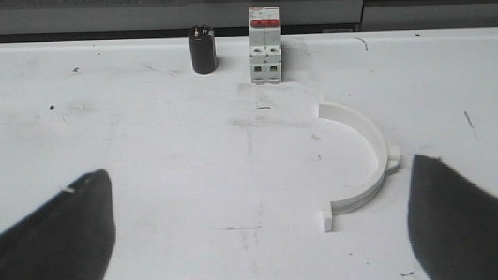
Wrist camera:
1. width of the dark cylinder? Use a full sentence.
In reality, the dark cylinder is 26 mm wide.
2. The length of the dark cylinder is what? Use a full sentence.
The actual length of the dark cylinder is close to 56 mm.
3. Guess how far the dark cylinder is from the lens. Use a full sentence.
The camera sees the dark cylinder at a depth of 511 mm.
